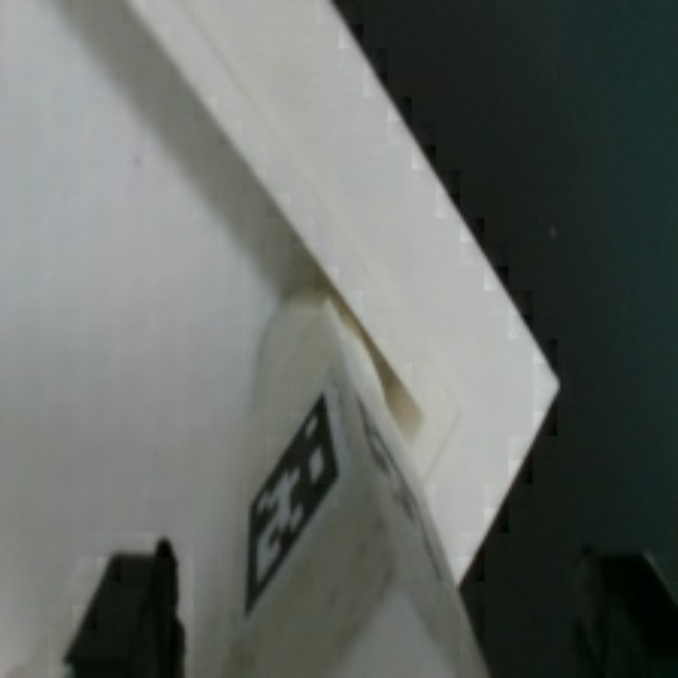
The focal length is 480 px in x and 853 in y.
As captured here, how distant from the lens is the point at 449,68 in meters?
0.14

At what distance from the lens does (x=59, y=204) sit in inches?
4.93

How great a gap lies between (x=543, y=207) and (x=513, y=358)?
40mm

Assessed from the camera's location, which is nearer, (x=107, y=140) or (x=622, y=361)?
(x=107, y=140)

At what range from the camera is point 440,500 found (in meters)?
0.13

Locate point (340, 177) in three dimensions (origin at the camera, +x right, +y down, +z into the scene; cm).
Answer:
(-0.1, -2.0, 10.9)

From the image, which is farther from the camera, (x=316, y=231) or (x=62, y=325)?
(x=62, y=325)

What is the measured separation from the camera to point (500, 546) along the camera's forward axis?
168mm

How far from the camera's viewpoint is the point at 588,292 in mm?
157

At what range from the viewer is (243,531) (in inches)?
3.69

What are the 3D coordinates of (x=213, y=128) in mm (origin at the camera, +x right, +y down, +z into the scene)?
(-35, -31, 128)

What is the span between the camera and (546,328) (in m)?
0.16

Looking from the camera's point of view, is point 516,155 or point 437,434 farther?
point 516,155

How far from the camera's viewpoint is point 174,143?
12.7 centimetres

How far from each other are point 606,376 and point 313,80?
0.391ft

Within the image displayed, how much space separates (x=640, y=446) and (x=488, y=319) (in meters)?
0.09

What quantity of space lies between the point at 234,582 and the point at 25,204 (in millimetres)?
85

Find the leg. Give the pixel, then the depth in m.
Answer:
(319,500), 0.077 m
